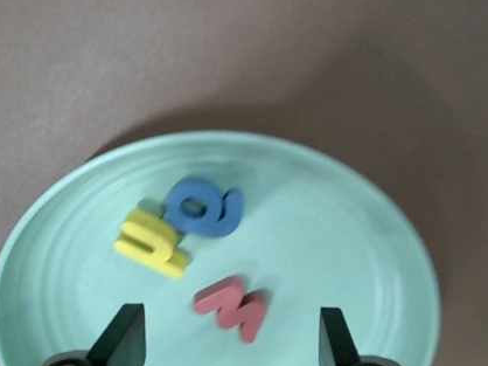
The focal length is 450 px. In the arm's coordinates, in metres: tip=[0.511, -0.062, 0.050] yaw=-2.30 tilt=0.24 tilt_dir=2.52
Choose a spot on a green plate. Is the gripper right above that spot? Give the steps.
Green plate: pixel (320, 240)
Going straight down, the gripper lands at: (235, 266)
Offset right in the image ≈ 0.040 m
Offset up in the image ≈ 0.013 m
Image right, in the arm's axes = (cos(yaw), sin(yaw)) = (cos(-2.30), sin(-2.30)) = (-0.666, -0.746)
Image up, in the arm's axes = (-sin(yaw), cos(yaw)) = (0.746, -0.666)
Move = offset right × image right + offset up × image up = 0.040 × (-0.666, -0.746) + 0.013 × (0.746, -0.666) = (-0.017, -0.038) m
Target = tip + move = (0.511, -0.062) + (-0.017, -0.038) = (0.494, -0.100) m
Length of the move = √((-0.017)² + (-0.038)²) = 0.042 m
Lined up (within 0.02 m)? 0.042 ≥ 0.02, so no
